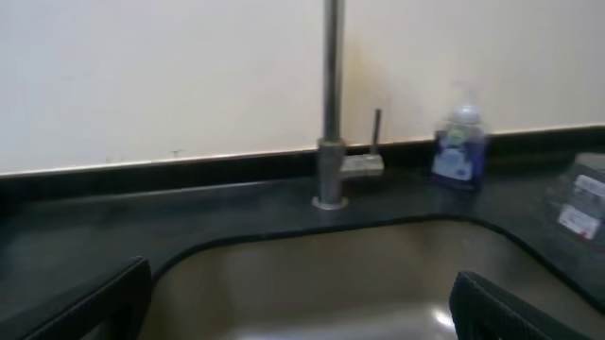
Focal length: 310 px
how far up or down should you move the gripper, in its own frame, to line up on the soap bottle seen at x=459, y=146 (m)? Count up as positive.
-0.10

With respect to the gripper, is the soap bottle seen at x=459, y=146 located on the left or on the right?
right

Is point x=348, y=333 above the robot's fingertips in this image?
no

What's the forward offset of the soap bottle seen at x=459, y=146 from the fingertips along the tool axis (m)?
0.34

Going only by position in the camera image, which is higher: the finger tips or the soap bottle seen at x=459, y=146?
the soap bottle seen at x=459, y=146

